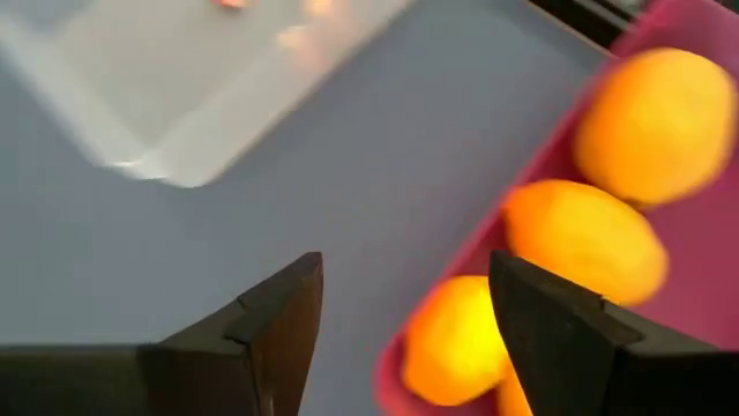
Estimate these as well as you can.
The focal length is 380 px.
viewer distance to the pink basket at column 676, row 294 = 8.4 inches
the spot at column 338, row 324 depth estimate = 8.5 inches
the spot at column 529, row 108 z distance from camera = 9.6 inches
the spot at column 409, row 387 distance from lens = 8.1 inches
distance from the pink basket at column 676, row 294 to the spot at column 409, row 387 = 6.4 inches
